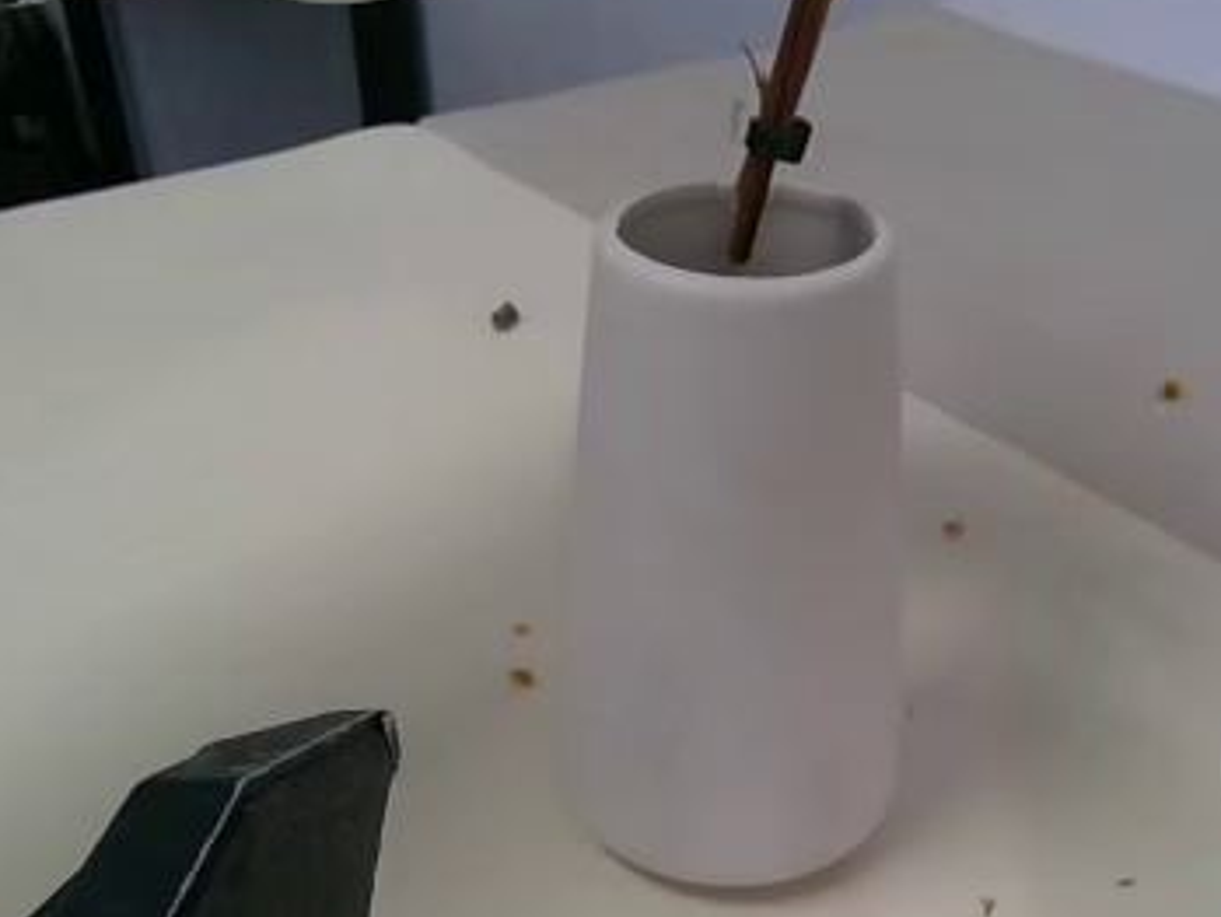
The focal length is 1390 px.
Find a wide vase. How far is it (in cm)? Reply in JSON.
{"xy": [736, 547], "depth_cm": 25.5}
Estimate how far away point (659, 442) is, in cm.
24.9
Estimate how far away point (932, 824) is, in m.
0.322
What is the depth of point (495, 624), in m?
0.379
